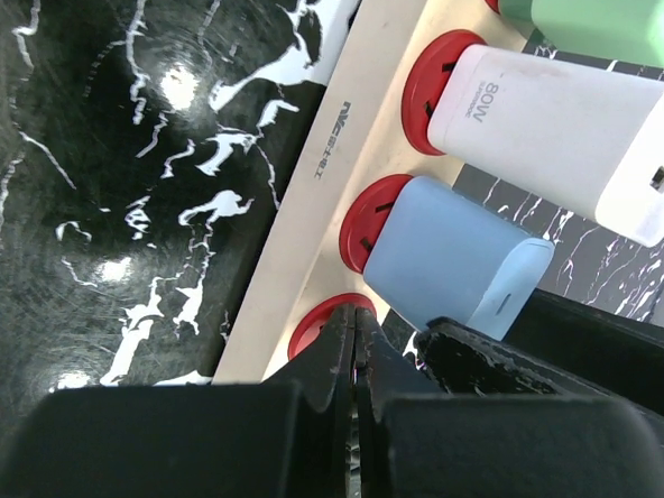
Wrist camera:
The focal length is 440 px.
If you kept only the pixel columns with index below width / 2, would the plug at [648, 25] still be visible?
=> no
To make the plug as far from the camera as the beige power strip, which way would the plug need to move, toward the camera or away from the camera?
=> away from the camera
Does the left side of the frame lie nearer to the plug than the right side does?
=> no
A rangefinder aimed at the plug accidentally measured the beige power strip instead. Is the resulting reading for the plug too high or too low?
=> too high
